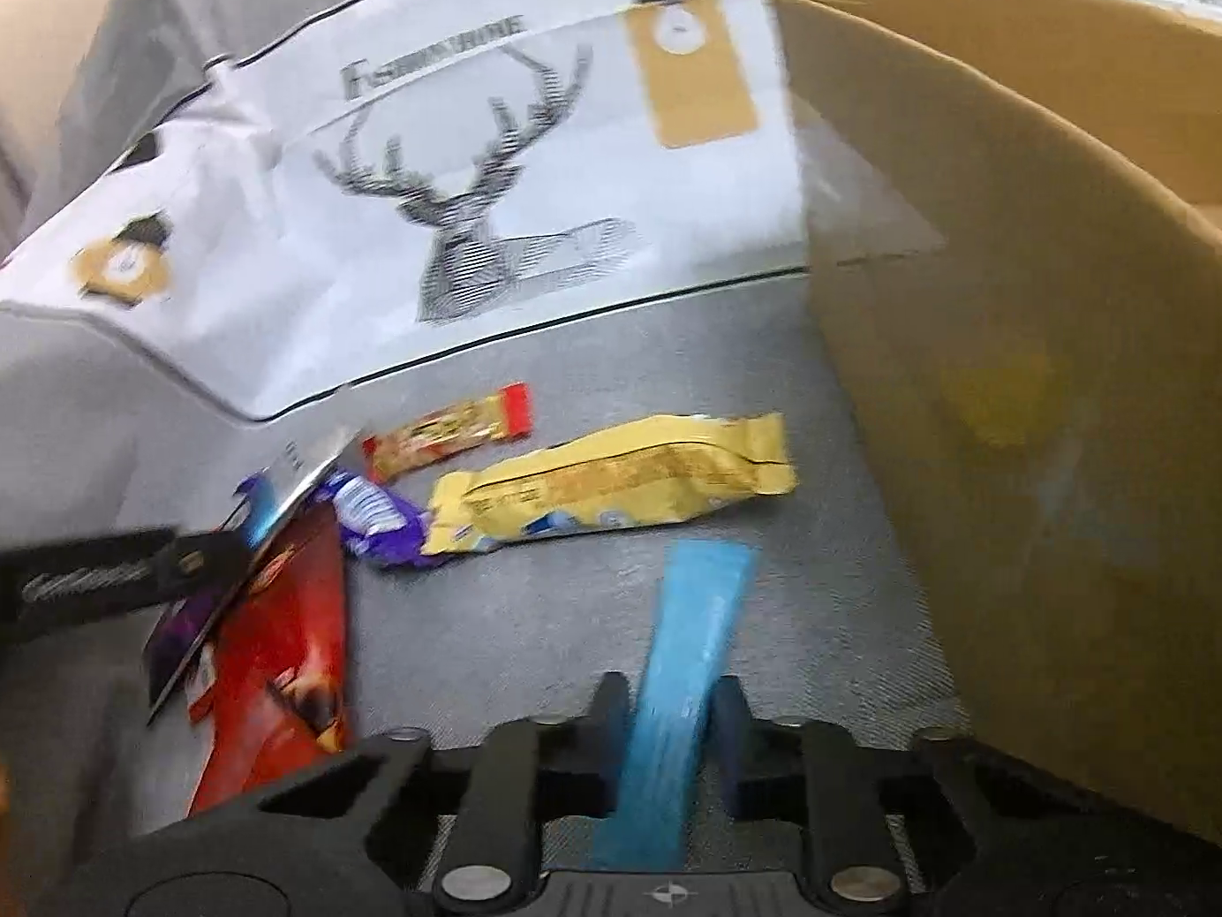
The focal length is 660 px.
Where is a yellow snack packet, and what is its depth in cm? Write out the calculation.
Location: (660, 468)
Opposite edges: (597, 432), (612, 528)
Apparent size = √((612 − 597)² + (528 − 432)²) = 97 px
Actual size ≈ 3.0 cm
Depth = focal length × actual size / apparent size = 660 × 3.0 / 97 = 20.4 cm
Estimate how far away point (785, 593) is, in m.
0.19
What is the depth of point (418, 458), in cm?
23.9
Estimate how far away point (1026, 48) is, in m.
0.17
